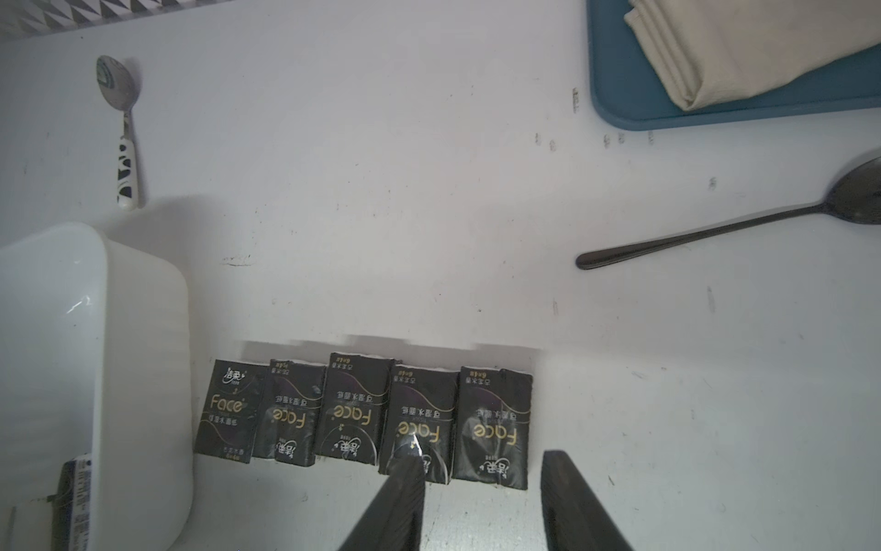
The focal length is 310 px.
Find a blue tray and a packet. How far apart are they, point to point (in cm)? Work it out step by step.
Blue tray: pixel (631, 100), depth ≈ 21.7 cm
Packet: pixel (493, 391), depth ≈ 18.3 cm
Offset in the image plane ≈ 20.7 cm
Depth offset = 21.7 − 18.3 = 3.4 cm
Total distance = √(offset in the image plane² + depth offset²) = √(20.7² + 3.4²) = 21.0 cm
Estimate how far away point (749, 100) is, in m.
0.198
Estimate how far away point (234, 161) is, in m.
0.286
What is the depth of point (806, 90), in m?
0.193
